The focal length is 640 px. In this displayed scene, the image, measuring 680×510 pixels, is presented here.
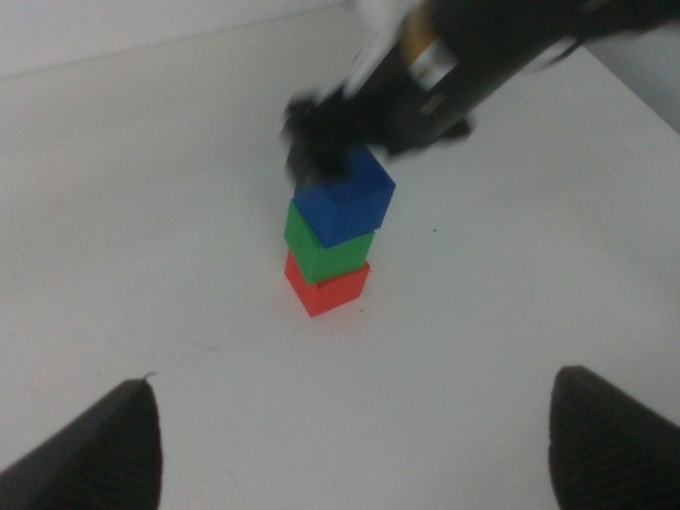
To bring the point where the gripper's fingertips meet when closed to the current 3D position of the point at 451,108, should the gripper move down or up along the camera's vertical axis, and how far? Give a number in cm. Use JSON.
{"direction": "up", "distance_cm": 9.8}

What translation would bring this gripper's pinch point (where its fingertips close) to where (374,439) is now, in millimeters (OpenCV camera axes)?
(22, 111, 368)

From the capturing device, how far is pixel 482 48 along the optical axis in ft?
0.86

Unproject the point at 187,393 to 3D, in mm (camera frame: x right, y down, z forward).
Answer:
(-116, 105, 488)

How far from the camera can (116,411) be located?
100mm

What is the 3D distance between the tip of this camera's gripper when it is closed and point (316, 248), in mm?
347

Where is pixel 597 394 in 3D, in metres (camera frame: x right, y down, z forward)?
(0.041, 0.022, 0.102)

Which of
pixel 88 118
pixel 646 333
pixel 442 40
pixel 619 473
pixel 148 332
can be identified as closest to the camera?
pixel 619 473

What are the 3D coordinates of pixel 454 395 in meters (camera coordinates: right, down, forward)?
(0.092, 0.113, 0.514)

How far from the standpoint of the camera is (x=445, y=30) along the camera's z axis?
271 millimetres

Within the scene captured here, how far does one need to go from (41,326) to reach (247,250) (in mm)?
174

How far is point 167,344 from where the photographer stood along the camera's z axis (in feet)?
1.67

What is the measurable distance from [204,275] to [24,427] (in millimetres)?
175

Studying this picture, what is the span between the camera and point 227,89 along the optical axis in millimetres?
674

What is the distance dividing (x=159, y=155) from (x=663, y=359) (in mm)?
493

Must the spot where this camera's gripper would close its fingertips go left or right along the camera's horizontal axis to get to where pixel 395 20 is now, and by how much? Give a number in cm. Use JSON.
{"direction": "right", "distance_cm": 2.5}

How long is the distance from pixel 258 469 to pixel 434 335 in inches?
7.17

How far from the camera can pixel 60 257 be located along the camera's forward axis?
54.0 centimetres

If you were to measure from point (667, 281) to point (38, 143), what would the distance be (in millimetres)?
605

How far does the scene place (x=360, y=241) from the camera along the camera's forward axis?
477mm

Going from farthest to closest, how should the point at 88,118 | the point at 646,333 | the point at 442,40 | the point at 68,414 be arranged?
the point at 88,118 → the point at 646,333 → the point at 68,414 → the point at 442,40

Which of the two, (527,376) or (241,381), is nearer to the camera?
(241,381)

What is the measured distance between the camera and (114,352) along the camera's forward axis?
0.50 m

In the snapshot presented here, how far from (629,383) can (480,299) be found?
0.458ft

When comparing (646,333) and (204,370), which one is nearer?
(204,370)

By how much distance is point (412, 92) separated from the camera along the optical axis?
0.30 m

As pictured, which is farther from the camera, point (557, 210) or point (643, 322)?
point (557, 210)
